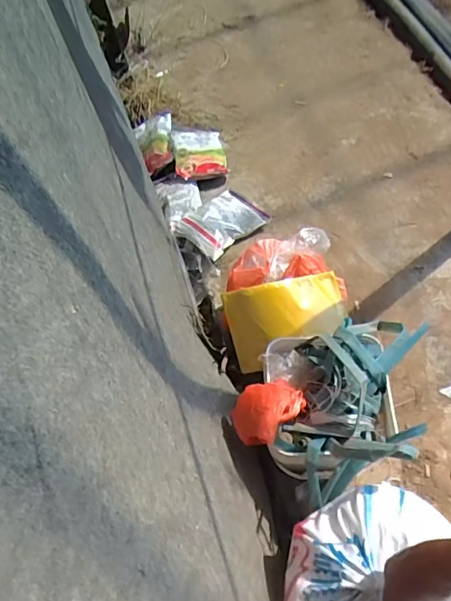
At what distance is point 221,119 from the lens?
66.57 inches

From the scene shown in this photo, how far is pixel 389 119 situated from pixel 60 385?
160.0 centimetres

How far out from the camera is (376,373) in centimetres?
89.4

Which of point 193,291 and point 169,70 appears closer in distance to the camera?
point 193,291

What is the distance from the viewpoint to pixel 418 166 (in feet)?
4.781

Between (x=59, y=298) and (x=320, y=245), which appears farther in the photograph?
(x=320, y=245)

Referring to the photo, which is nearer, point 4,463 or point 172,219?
point 4,463

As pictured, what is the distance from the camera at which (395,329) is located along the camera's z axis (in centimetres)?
101.1

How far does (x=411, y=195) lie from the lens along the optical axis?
141.6 centimetres

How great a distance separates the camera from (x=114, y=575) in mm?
245

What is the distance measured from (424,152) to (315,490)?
110.6cm

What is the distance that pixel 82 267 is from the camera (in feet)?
1.365

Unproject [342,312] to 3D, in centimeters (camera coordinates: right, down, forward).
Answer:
(27.4, 2.8, 112.8)

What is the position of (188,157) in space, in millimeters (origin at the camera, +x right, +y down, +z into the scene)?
(-117, -450, 1517)

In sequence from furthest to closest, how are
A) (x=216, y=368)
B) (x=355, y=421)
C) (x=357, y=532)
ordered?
1. (x=216, y=368)
2. (x=355, y=421)
3. (x=357, y=532)

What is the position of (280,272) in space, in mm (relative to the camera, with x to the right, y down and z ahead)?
(126, -63, 1095)

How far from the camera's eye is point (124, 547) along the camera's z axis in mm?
273

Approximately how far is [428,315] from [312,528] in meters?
0.691

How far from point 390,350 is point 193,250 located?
2.136 ft

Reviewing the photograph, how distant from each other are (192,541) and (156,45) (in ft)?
6.570

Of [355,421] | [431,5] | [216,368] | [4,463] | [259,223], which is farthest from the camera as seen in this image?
[431,5]

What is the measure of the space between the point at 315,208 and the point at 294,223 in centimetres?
8.9

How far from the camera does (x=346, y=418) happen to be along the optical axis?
0.878 meters
